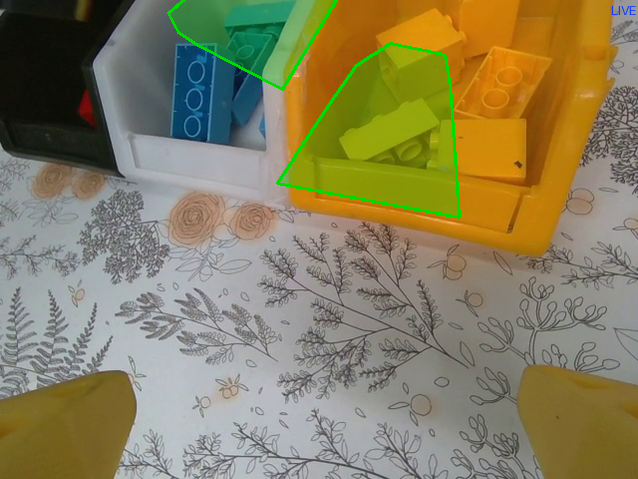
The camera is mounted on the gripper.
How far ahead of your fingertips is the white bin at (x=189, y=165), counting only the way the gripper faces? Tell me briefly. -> 14.6 cm.
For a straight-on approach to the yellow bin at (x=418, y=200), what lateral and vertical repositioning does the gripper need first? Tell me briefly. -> 4.3 cm right and 1.5 cm up, then it's aligned.
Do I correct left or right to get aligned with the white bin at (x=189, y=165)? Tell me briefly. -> Left.
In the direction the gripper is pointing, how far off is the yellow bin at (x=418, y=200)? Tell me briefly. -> About 9.3 cm.
